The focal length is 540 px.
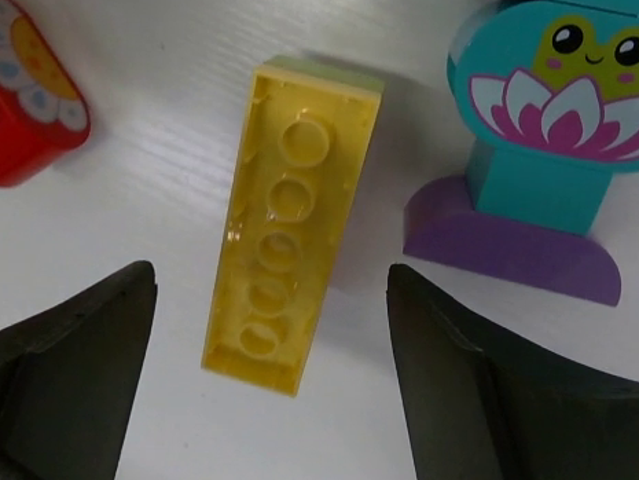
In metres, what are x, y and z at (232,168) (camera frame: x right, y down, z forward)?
(-0.032, -0.026, 0.194)

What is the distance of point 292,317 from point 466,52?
0.285 feet

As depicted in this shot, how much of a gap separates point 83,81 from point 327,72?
0.097 metres

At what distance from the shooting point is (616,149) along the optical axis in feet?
0.467

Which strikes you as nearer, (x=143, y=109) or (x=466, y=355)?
(x=466, y=355)

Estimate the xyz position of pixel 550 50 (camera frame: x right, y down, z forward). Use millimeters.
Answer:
(57, -47, 134)

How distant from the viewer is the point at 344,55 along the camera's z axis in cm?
17.1

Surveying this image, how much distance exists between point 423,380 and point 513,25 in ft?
0.290

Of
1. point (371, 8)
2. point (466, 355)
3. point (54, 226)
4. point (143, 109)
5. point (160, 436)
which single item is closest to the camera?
point (466, 355)

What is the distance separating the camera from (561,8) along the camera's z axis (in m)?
0.129

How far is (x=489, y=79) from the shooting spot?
139 mm

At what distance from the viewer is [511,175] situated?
0.490ft

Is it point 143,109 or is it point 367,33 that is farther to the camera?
point 143,109

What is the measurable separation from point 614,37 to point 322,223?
0.085 meters

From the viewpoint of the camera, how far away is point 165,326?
0.760 feet

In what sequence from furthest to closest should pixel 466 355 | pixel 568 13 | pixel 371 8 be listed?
1. pixel 371 8
2. pixel 568 13
3. pixel 466 355

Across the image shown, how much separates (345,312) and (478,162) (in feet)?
0.269

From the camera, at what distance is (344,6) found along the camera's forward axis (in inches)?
6.49

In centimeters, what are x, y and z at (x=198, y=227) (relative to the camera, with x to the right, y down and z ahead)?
(-4.7, -0.5, 20.7)

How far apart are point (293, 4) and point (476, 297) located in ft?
0.398

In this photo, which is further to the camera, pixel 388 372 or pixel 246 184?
pixel 388 372

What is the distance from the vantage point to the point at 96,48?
0.597ft

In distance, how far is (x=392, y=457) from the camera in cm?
24.4
